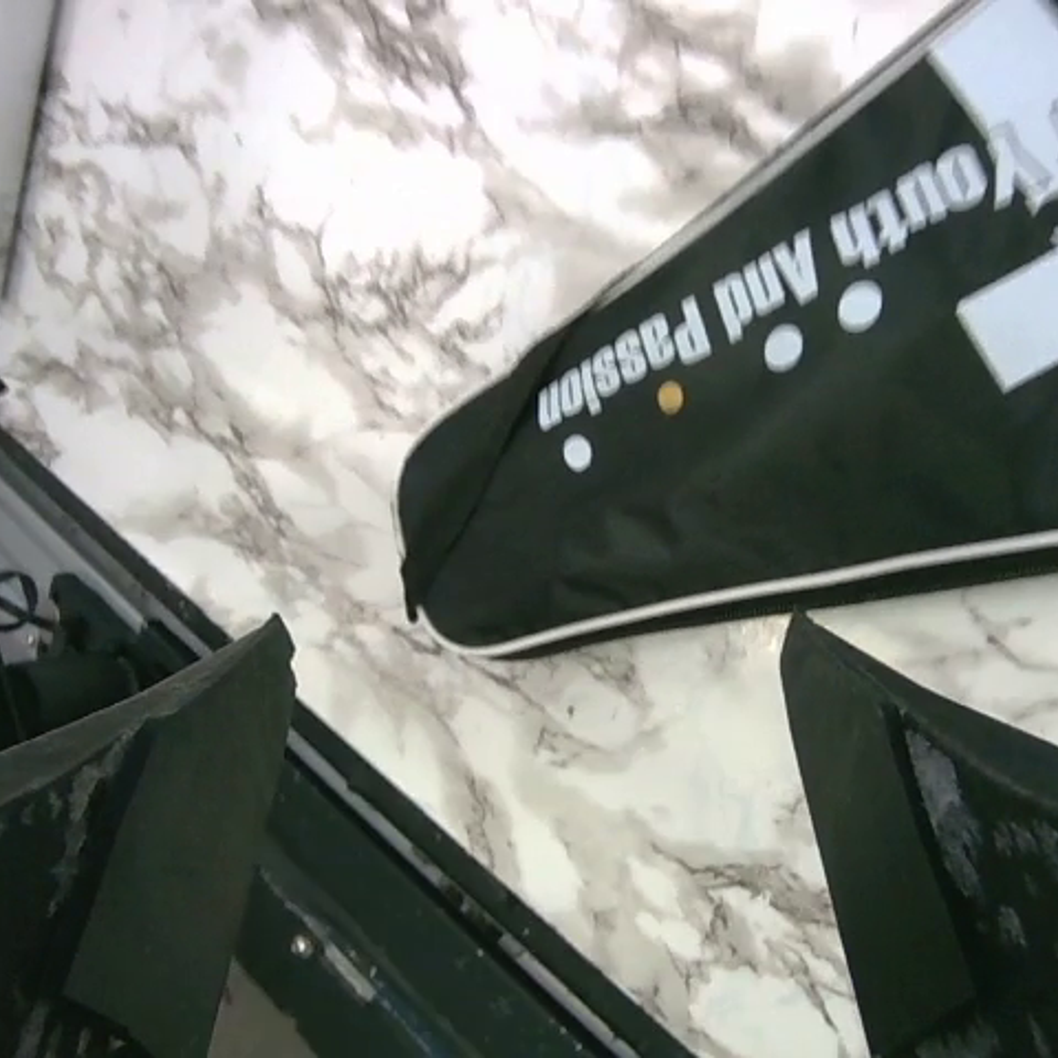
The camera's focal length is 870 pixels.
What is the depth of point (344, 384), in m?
0.41
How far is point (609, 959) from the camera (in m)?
0.34
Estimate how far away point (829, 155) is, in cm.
25.0
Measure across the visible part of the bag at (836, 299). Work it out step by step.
True size: about 13.8 cm
Opposite edges: (810, 133), (883, 593)
Size in pixels = sqrt((883 - 810)^2 + (593 - 133)^2) = 466 px
